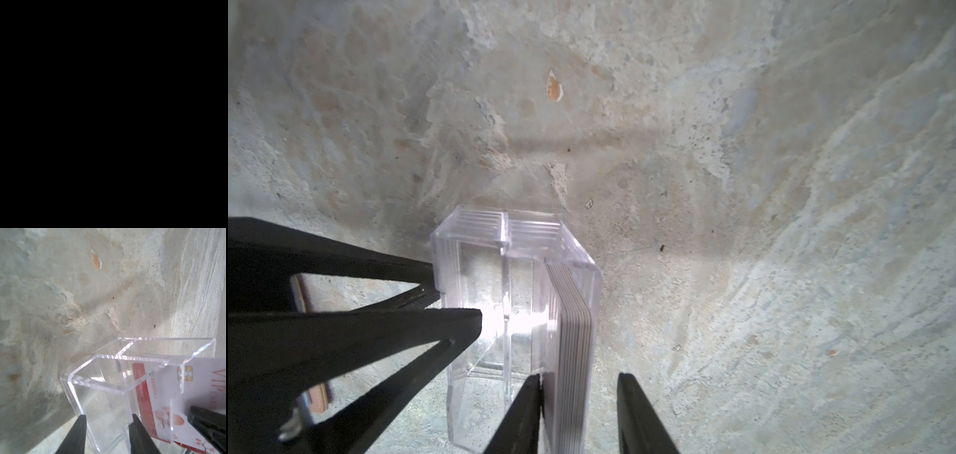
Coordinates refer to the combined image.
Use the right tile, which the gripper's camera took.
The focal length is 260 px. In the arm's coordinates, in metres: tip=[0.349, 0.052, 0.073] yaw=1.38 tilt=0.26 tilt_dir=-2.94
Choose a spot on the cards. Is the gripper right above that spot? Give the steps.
Cards: pixel (569, 346)
Where the gripper would land: (575, 391)
Error right in the image ≈ 0.000 m
Error up in the image ≈ 0.027 m
Image right, in the arm's axes = (cos(yaw), sin(yaw)) = (cos(1.38), sin(1.38)) = (0.190, 0.982)
Image up, in the arm's axes = (-sin(yaw), cos(yaw)) = (-0.982, 0.190)
Move = error right × image right + error up × image up = 0.000 × (0.190, 0.982) + 0.027 × (-0.982, 0.190) = (-0.027, 0.005) m
Goal = tip + move = (0.349, 0.052) + (-0.027, 0.005) = (0.322, 0.057) m
Length of the move = √((-0.027)² + 0.005²) = 0.027 m
Lined up (within 0.02 m)? 0.027 ≥ 0.02, so no
